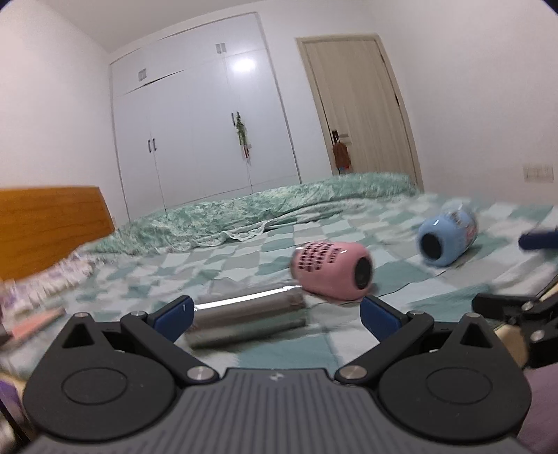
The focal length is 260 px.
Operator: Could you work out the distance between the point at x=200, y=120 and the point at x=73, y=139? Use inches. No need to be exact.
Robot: Roughly 46 in
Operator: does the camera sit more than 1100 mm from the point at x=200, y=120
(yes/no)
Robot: Yes
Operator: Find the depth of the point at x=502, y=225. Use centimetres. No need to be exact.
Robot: Roughly 40 cm
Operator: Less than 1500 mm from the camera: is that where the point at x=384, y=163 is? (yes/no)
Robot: No
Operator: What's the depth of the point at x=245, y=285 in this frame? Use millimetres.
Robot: Roughly 489 mm
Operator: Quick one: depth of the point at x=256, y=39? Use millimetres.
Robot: Roughly 2018 mm
